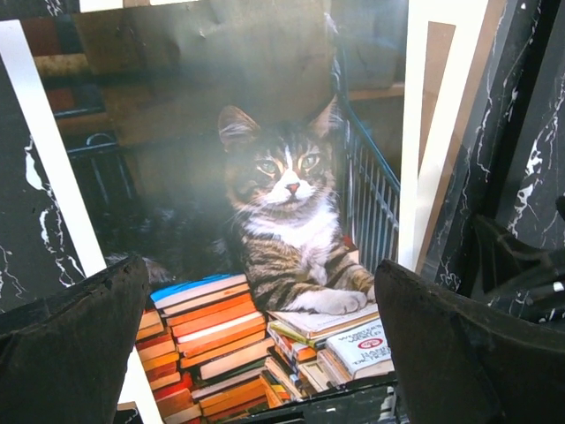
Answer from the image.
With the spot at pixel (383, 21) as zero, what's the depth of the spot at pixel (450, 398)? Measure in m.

approximately -0.202 meters

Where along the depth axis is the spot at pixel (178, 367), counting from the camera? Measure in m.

approximately 0.359 meters

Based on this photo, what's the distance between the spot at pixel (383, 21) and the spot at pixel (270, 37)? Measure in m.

approximately 0.090 meters

